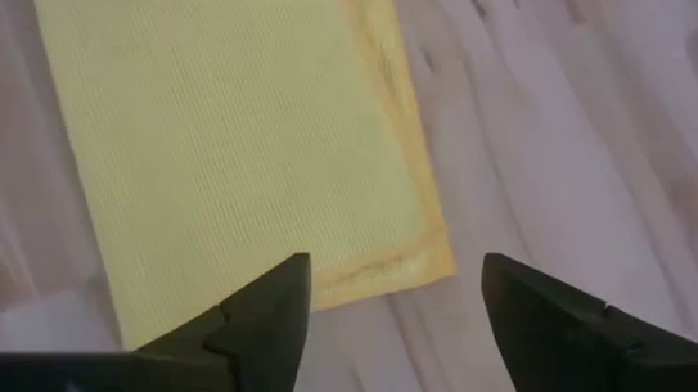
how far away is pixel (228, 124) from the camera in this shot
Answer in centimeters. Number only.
19.5
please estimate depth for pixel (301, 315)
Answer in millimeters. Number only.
94
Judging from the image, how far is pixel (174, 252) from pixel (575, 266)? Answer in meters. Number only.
0.187
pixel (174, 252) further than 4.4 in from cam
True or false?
true
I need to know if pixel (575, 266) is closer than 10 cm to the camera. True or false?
false
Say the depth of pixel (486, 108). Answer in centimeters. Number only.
20.4
